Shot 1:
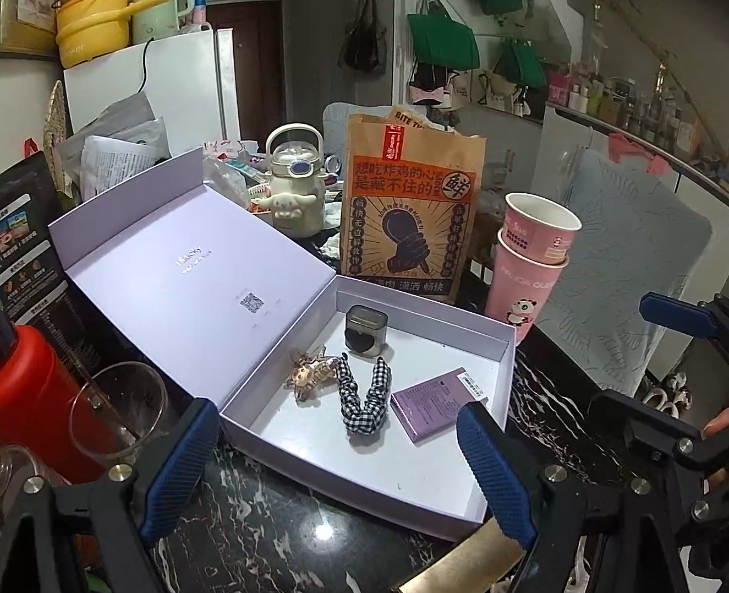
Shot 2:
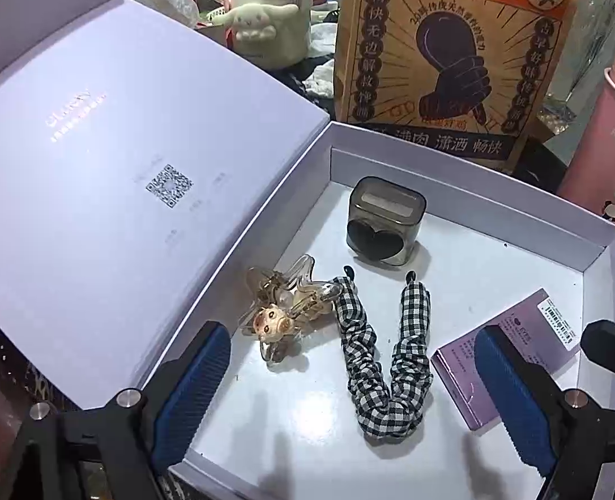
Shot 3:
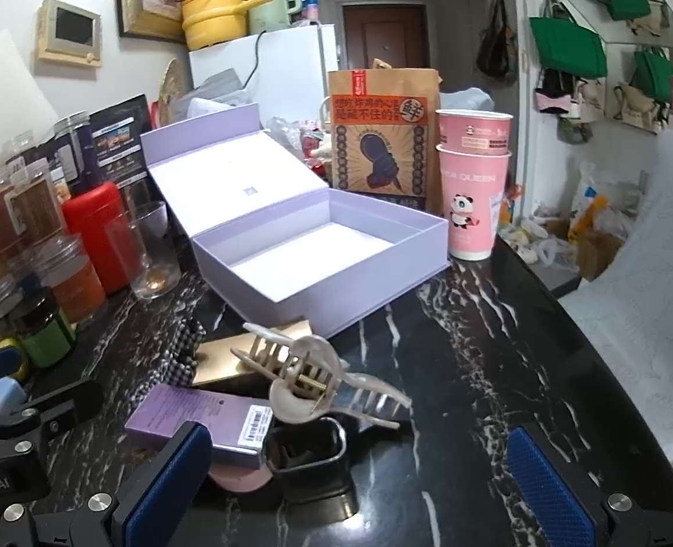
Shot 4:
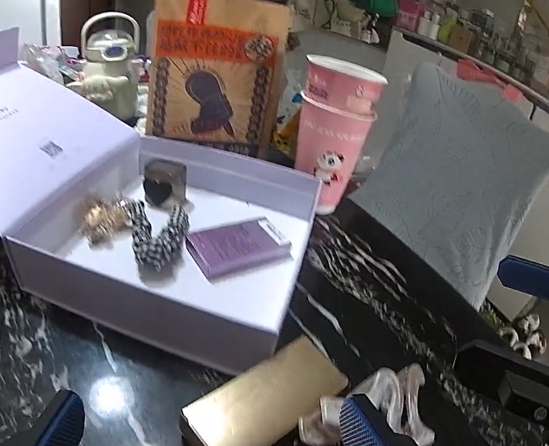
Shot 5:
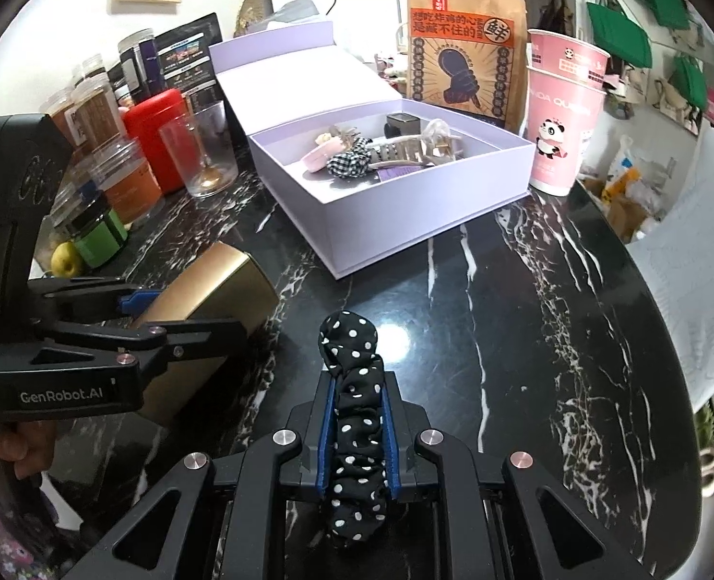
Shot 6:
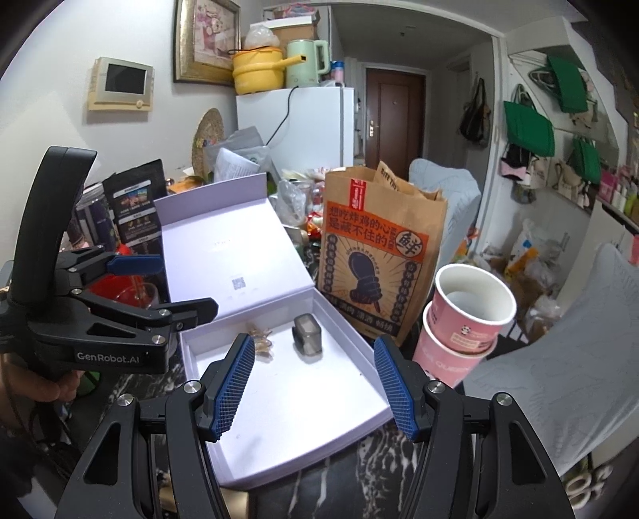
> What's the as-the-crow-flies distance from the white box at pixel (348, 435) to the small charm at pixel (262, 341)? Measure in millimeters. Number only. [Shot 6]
178
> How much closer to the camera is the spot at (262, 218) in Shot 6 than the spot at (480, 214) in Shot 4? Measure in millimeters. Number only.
347
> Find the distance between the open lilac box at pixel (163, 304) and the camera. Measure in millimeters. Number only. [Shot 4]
218
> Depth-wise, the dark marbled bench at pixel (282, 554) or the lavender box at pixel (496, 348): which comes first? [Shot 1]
dark marbled bench
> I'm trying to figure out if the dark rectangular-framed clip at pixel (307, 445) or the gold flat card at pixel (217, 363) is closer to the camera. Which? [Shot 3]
dark rectangular-framed clip
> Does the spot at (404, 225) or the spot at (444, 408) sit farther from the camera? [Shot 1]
spot at (404, 225)
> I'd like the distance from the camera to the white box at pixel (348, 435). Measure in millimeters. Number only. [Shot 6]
209
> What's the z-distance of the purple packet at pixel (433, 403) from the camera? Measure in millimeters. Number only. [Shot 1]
310
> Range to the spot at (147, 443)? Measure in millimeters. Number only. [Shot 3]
178
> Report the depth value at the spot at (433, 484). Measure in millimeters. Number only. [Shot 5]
63
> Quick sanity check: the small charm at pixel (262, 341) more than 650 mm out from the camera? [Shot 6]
No.
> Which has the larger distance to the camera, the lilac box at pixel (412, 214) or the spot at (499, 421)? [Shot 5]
lilac box at pixel (412, 214)
